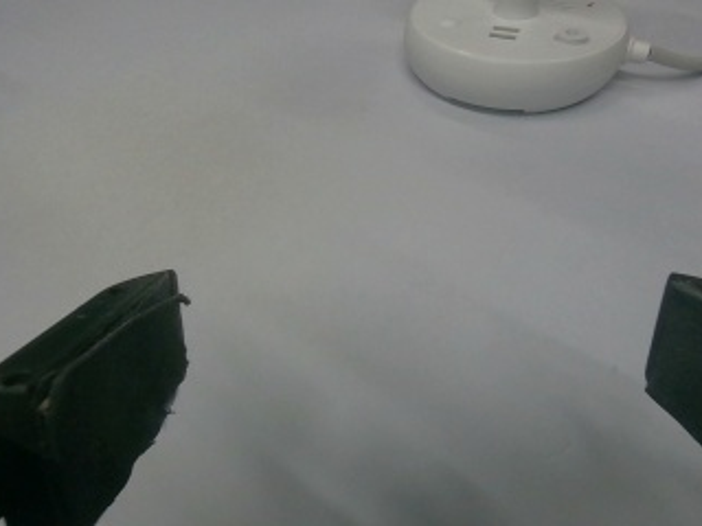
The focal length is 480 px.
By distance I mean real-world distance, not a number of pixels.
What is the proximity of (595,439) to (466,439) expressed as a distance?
37mm

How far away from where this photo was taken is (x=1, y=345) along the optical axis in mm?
169

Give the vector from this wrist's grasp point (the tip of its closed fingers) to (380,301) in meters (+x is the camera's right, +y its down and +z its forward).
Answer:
(-0.002, 0.007, 0.058)

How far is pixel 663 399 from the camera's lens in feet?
0.259

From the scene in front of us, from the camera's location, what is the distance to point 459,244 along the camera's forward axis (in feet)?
0.609

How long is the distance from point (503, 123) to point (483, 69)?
1.13 inches

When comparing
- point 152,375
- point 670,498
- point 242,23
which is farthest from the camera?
point 242,23

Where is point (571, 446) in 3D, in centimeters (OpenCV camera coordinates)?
(6.2, 5.2, 13.2)

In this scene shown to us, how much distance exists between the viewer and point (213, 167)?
0.228 meters

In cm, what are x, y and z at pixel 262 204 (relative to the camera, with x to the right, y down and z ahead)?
(-3.8, -2.5, 20.9)

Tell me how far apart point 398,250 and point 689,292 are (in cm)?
11.9

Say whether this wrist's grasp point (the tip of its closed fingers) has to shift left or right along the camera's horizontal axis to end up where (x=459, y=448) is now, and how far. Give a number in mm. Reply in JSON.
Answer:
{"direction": "right", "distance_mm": 19}

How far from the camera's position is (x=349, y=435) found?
140 mm

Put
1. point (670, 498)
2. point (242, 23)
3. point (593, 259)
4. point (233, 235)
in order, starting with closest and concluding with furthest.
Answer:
point (670, 498) < point (593, 259) < point (233, 235) < point (242, 23)

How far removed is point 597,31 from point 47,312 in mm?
277

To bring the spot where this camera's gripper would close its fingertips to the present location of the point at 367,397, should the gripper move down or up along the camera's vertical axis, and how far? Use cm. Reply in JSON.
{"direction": "down", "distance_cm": 3.5}

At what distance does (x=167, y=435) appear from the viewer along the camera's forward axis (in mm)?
143

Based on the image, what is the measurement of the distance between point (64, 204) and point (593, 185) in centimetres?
23.5

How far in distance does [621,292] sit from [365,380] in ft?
0.316

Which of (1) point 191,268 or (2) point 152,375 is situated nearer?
(2) point 152,375

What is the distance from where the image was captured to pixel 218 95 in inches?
10.72

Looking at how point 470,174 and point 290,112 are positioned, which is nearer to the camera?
point 470,174

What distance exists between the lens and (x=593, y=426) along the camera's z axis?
5.34 inches

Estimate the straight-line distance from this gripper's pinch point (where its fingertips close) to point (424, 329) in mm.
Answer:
53

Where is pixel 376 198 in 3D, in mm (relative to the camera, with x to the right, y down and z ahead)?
(11, -28, 207)

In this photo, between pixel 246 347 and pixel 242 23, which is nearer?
pixel 246 347

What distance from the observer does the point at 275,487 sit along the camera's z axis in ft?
0.432
